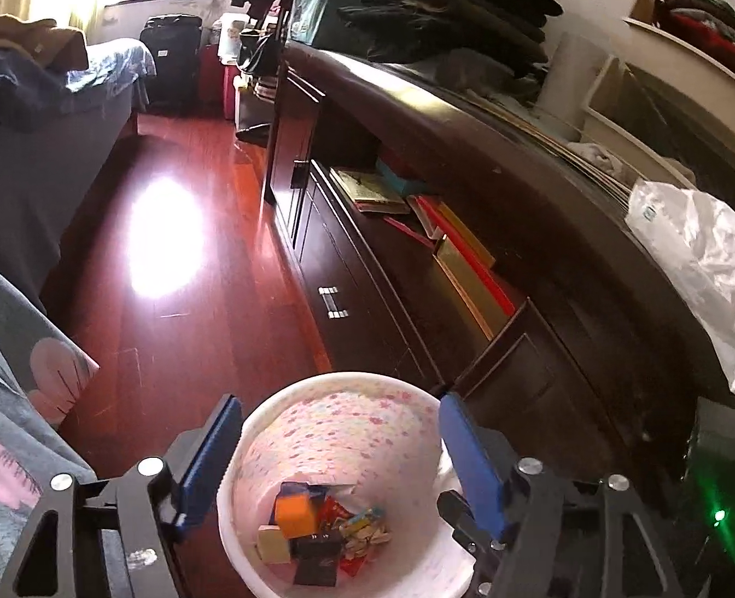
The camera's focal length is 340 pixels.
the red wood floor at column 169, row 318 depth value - 75.3cm
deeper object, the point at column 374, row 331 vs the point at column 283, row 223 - the point at column 283, row 223
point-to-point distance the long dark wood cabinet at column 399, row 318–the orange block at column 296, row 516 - 30.3cm
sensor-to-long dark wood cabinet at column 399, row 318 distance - 47.5cm
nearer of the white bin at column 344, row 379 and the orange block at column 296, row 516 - the white bin
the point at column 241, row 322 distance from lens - 81.8cm
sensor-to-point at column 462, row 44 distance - 36.9cm
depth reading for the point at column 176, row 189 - 116.0cm
